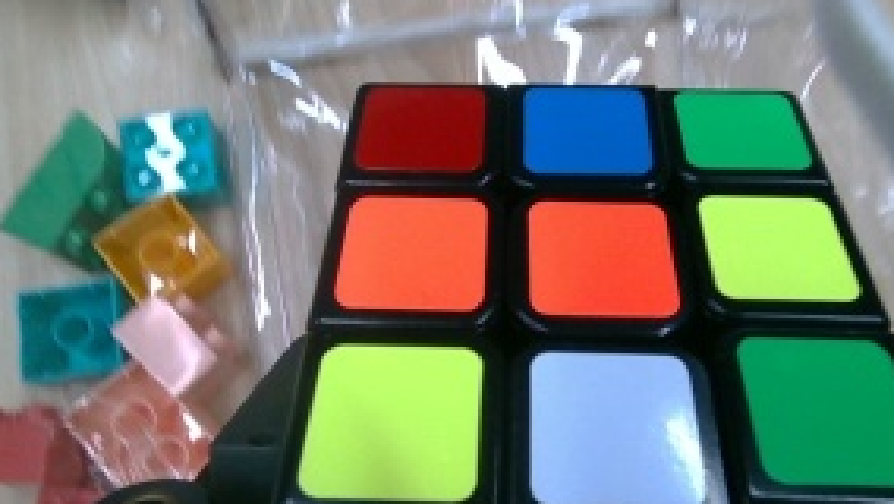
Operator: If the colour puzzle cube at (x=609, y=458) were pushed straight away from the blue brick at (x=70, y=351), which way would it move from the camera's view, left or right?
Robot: right
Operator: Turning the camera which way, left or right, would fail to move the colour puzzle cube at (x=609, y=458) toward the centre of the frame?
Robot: left
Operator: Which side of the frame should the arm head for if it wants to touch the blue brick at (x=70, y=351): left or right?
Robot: left
